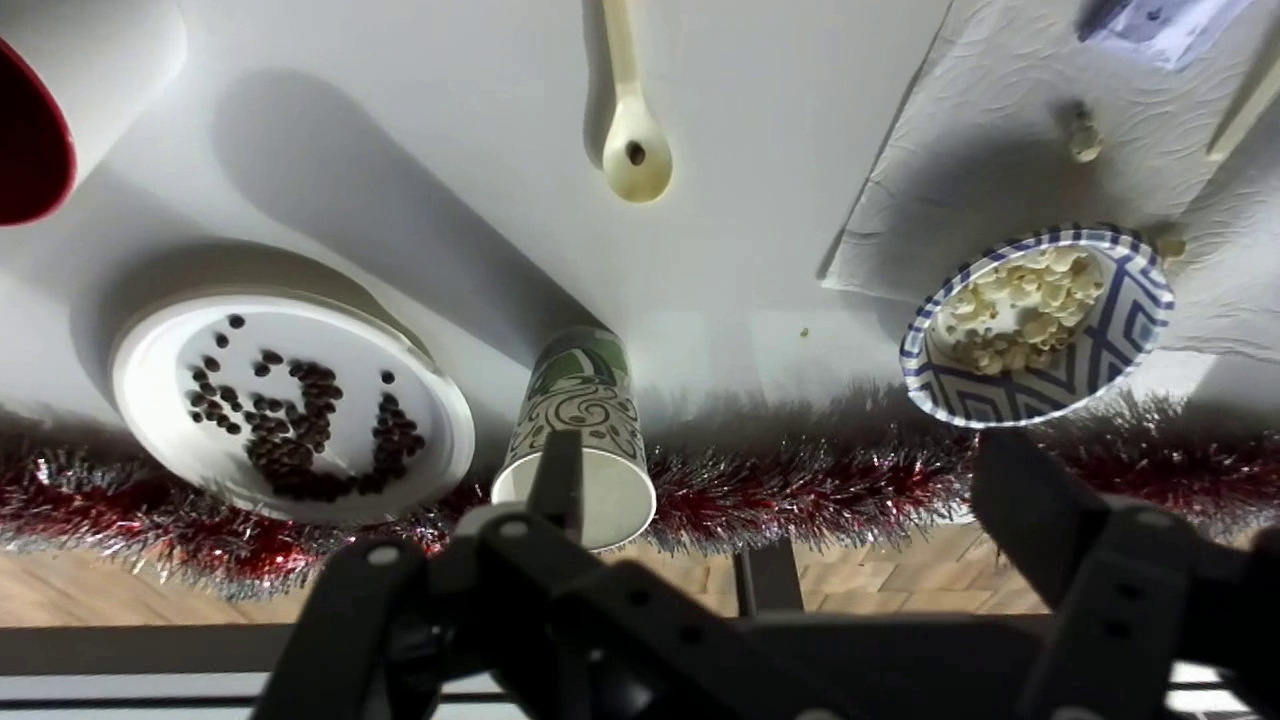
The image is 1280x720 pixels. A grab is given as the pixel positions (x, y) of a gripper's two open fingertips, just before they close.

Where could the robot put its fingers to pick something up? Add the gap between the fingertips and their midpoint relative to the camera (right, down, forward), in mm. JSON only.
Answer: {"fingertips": [[998, 322], [1077, 189]], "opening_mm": 90, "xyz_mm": [223, -58, 417]}

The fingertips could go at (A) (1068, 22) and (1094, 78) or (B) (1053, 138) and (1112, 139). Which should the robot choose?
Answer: B

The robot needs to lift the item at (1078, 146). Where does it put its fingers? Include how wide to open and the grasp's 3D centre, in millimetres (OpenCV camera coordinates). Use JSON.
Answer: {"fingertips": [[1049, 165], [1114, 108]], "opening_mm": 36, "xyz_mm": [221, -114, 370]}

